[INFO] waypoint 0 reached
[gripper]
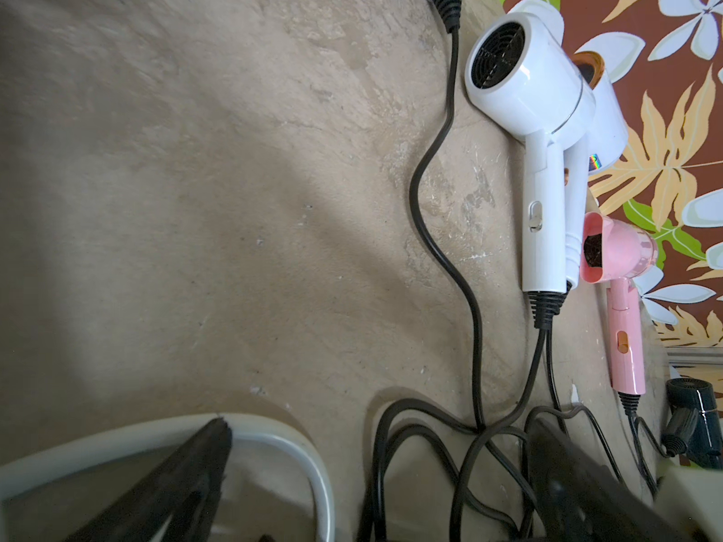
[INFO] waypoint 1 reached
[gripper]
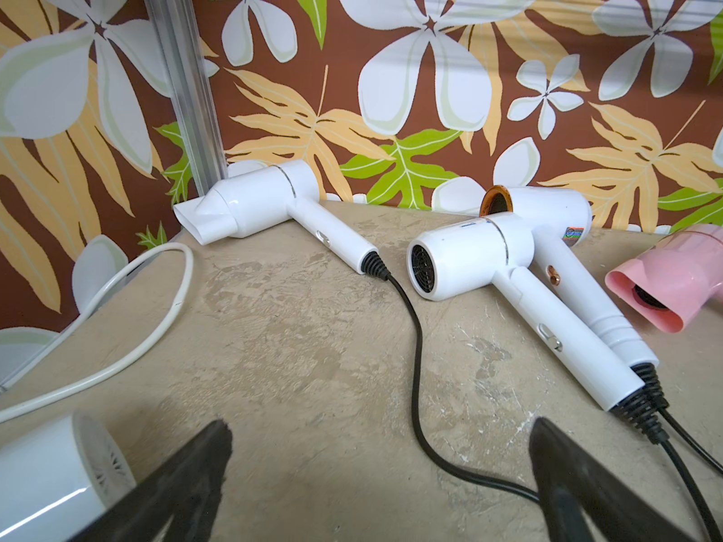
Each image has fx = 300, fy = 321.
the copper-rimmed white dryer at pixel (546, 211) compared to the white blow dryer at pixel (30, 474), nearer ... The white blow dryer.
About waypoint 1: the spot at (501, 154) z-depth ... 445 mm.
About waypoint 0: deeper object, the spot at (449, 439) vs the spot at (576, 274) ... The spot at (576, 274).
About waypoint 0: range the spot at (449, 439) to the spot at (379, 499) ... 61 mm.
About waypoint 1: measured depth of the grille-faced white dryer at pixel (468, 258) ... 273 mm.
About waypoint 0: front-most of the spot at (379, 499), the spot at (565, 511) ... The spot at (565, 511).
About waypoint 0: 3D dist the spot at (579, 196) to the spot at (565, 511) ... 287 mm.
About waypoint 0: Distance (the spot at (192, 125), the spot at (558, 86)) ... 256 mm.
